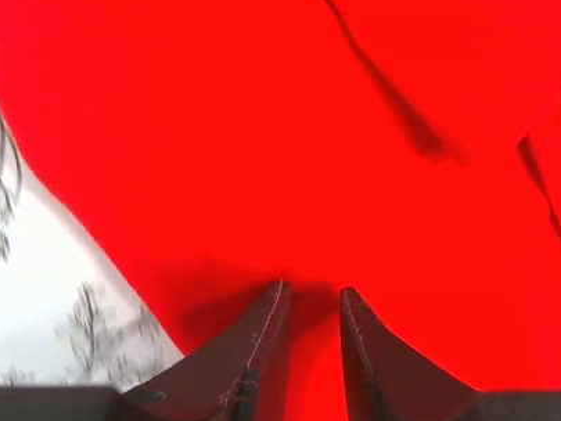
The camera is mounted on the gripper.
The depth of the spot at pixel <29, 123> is 4.8 inches.
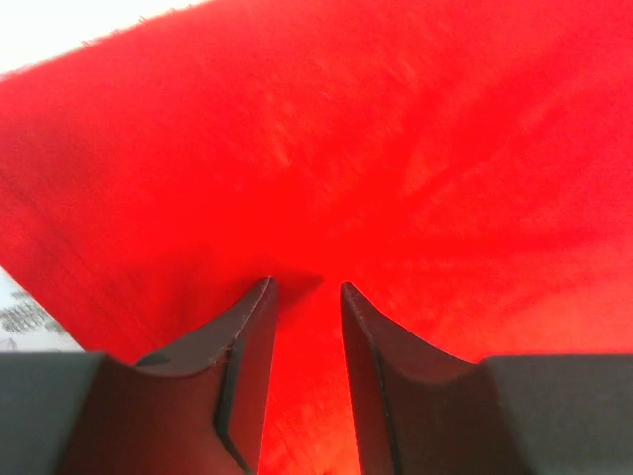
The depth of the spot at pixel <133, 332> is 5.7 inches.
